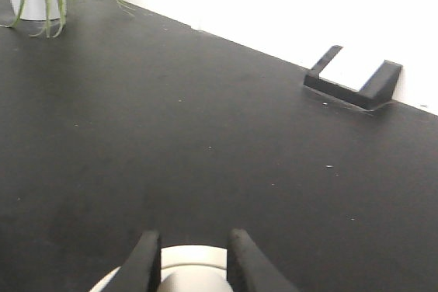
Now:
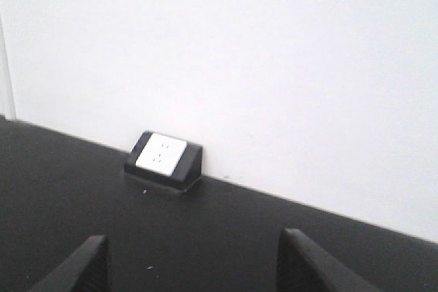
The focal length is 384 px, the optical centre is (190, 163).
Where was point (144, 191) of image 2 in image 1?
[325, 103]
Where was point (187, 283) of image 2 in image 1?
[371, 189]
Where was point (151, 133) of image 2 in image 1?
[340, 47]
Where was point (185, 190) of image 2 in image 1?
[372, 110]
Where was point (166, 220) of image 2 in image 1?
[348, 132]
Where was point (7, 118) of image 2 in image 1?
[192, 28]
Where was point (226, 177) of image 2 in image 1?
[423, 106]
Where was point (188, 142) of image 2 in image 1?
[386, 60]
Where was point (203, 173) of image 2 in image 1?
[394, 98]
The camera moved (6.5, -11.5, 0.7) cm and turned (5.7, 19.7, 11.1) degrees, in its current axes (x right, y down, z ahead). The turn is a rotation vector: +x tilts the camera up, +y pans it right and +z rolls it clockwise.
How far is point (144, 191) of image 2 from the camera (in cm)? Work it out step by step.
In image 1: (325, 103)
Lens distortion: small
Corrected for the turn = (325, 103) rotated by (-5.7, -19.7, -11.1) degrees = (178, 133)
Parallax in y = 133 - 191 = -58 px
Pixels from centre = 133 - 163 = -30 px
Depth = (focal length · move down - pixels from centre · move ahead) / parallax = (384 · (-11.5) - (-30) · 0.7) / (-58) = (-4416 - (-21)) / (-58) = -4395 / (-58) = 75.8 cm
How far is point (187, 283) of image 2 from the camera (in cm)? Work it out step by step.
In image 1: (371, 189)
Lens distortion: small
Corrected for the turn = (371, 189) rotated by (-5.7, -19.7, -11.1) degrees = (234, 203)
Parallax in y = 203 - 283 = -80 px
Pixels from centre = 203 - 163 = 40 px
Depth = (focal length · move down - pixels from centre · move ahead) / parallax = (384 · (-11.5) - 40 · 0.7) / (-80) = (-4416 - 28) / (-80) = -4444 / (-80) = 55.5 cm
